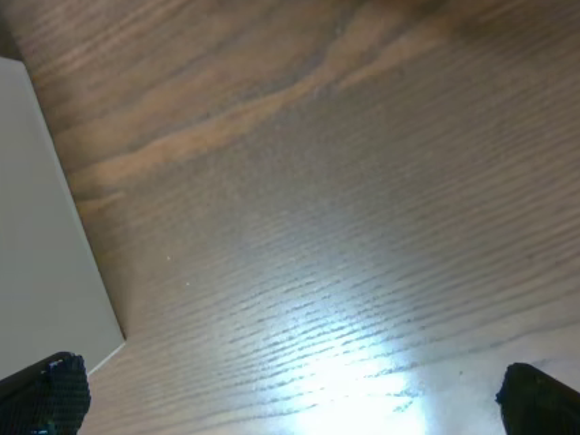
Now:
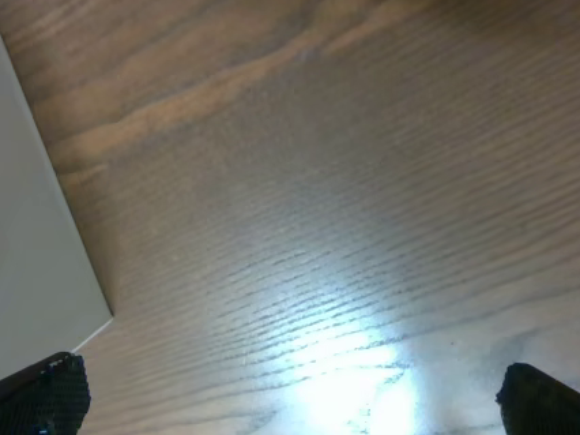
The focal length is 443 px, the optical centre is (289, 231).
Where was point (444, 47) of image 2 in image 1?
[452, 84]
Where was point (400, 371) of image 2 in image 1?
[409, 400]
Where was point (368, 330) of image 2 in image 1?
[377, 358]
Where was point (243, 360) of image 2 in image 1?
[252, 386]
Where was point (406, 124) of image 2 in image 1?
[415, 158]
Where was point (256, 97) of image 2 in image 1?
[270, 130]
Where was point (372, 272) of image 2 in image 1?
[381, 300]
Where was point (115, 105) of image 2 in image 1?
[133, 136]
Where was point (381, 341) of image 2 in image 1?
[390, 369]
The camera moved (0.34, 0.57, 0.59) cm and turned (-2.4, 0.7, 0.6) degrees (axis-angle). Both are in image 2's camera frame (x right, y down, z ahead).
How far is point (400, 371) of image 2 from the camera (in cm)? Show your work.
In image 1: (409, 400)
Lens distortion: small
With the camera's turn undone = (409, 400) rotated by (2.4, -0.7, -0.6) degrees = (403, 377)
Parallax in y = 377 − 371 = 6 px, too small to triangulate
Estimated depth ≈ 26.2 cm
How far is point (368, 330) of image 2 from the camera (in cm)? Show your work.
In image 1: (377, 358)
Lens distortion: small
With the camera's turn undone = (377, 358) rotated by (2.4, -0.7, -0.6) degrees = (372, 337)
Parallax in y = 337 − 330 = 7 px, too small to triangulate
Estimated depth ≈ 25.8 cm
